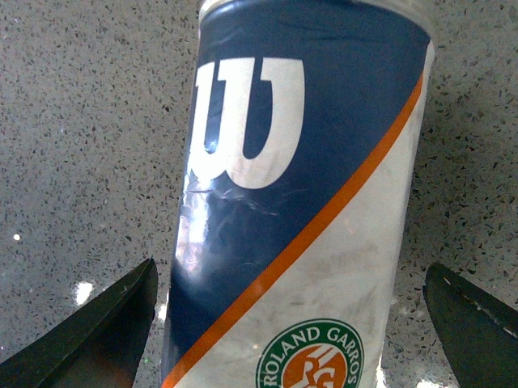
The distance from the camera to the can is 2.8 inches.
For a straight-on approach to the can, shift the end effector 0.0 inches to the right and 1.4 inches up.
